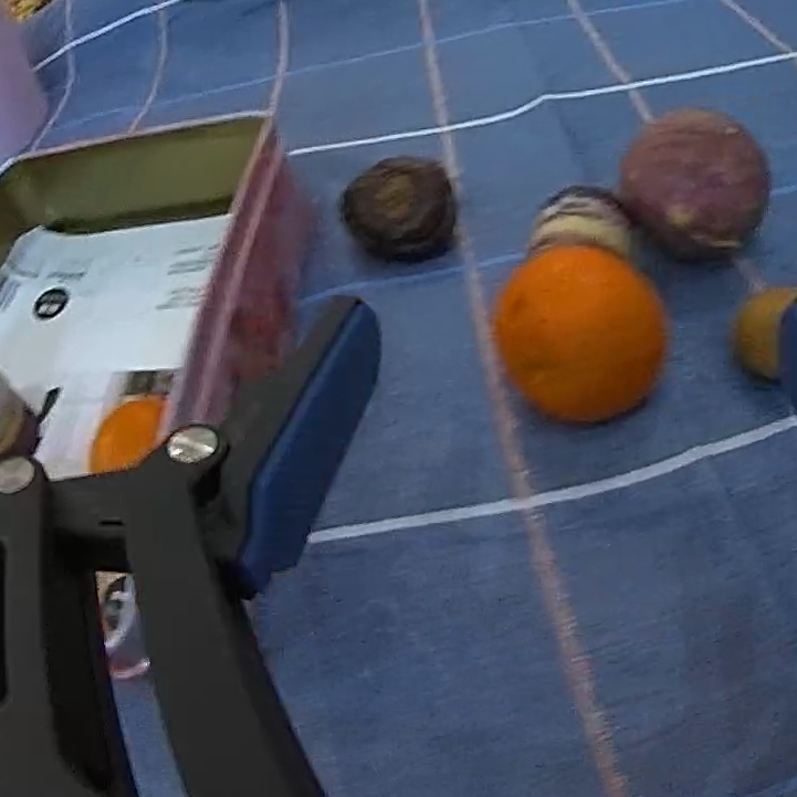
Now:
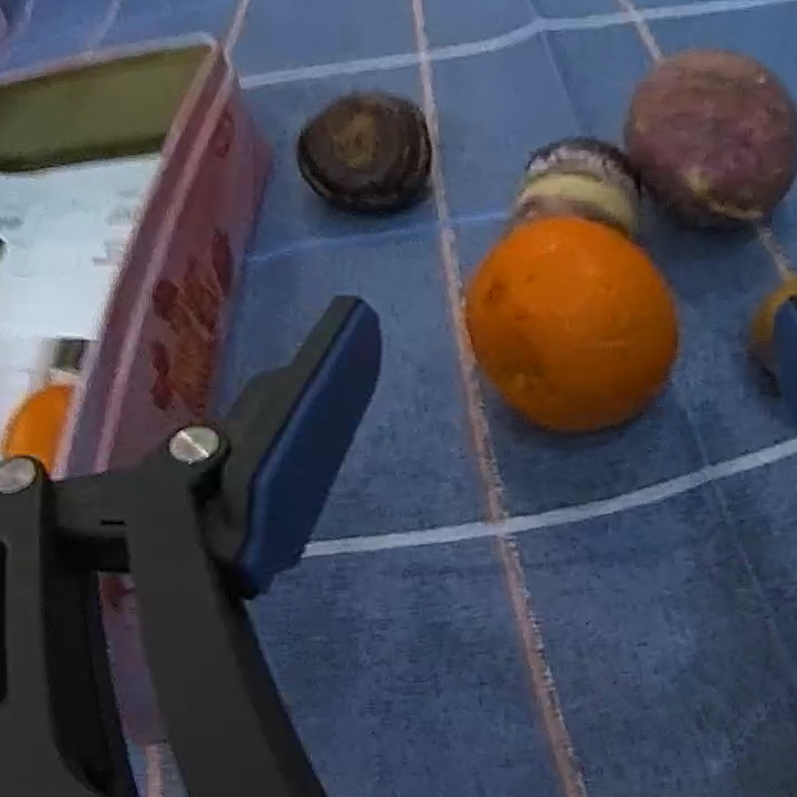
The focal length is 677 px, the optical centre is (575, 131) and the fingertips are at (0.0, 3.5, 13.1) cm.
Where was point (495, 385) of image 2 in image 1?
[519, 387]
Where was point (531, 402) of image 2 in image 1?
[548, 395]
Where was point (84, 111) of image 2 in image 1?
[141, 177]
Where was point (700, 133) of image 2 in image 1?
[680, 176]
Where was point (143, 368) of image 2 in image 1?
[222, 389]
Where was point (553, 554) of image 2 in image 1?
[571, 522]
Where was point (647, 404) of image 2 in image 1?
[645, 397]
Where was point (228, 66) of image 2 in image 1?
[279, 136]
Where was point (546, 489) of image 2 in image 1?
[564, 470]
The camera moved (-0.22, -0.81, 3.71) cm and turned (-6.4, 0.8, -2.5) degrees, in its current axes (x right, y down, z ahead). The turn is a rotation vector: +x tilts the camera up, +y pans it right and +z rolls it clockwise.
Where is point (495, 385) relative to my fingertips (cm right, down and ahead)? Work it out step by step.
Same point in image 1: (519, 387)
Lens distortion: small
With the camera's turn undone = (519, 387) rotated by (6.4, -0.8, 2.5) degrees = (502, 301)
Shift in y = 301 − 385 = -84 px
Pixels from centre = 301 − 131 = 170 px
Depth = (focal length × move down − pixels from centre × move ahead) ÷ shift = (677 × (-0.81) − 170 × 3.71) ÷ (-84) = (-548.37 − 630.7) ÷ (-84) = -1179.07 ÷ (-84) = 14.0 cm
Right of the camera ≈ -1.8 cm
Down from the camera ≈ 5.6 cm
Offset = (right, down, depth) − fingertips = (-1.8, 5.6, 14.0) − (0.0, 3.5, 13.1) = (-1.8, 2.1, 0.9) cm
Between the fingers? no
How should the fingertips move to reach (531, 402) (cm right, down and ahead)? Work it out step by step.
Same point in image 1: (548, 395)
Lens distortion: significant, but it mostly cancels in the depth
With the camera's turn undone = (548, 395) rotated by (6.4, -0.8, 2.5) degrees = (530, 310)
Shift in y = 310 − 402 = -92 px
Pixels from centre = 310 − 131 = 179 px
Depth = (focal length × move down − pixels from centre × move ahead) ÷ shift = (677 × (-0.81) − 179 × 3.71) ÷ (-92) = (-548.37 − 664.09) ÷ (-92) = -1212.46 ÷ (-92) = 13.2 cm
Right of the camera ≈ -0.9 cm
Down from the camera ≈ 5.6 cm
Offset = (right, down, depth) − fingertips = (-0.9, 5.6, 13.2) − (0.0, 3.5, 13.1) = (-0.9, 2.1, 0.1) cm
Between the fingers? no
